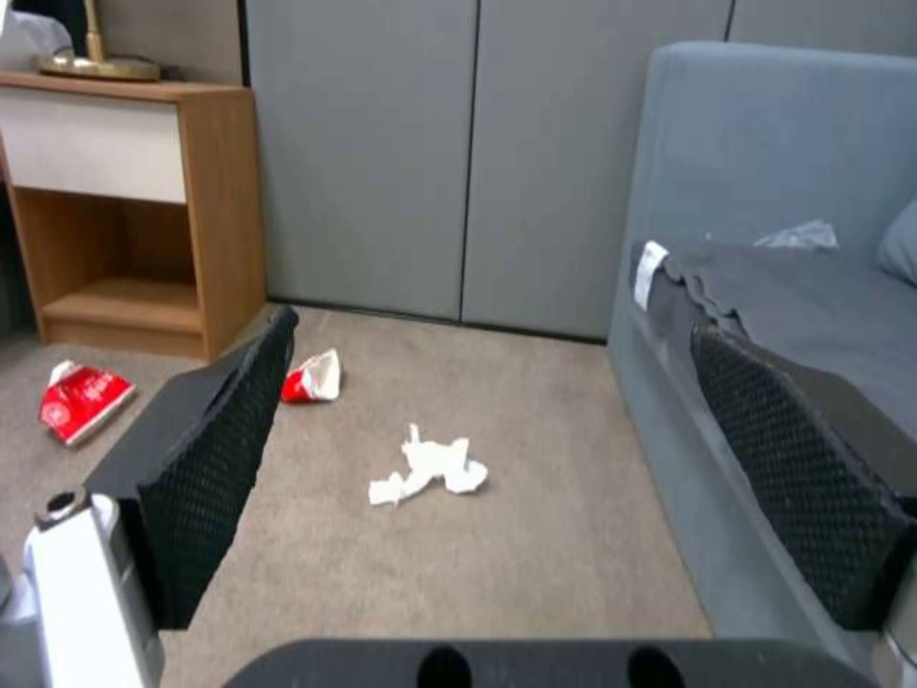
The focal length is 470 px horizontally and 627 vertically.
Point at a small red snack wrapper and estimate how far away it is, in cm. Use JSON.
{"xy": [84, 395], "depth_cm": 85.9}
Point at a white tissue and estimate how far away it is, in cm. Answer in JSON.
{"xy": [431, 460], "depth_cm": 82.2}
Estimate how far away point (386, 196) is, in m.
1.25
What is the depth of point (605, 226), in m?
1.22
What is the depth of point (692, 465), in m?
0.68
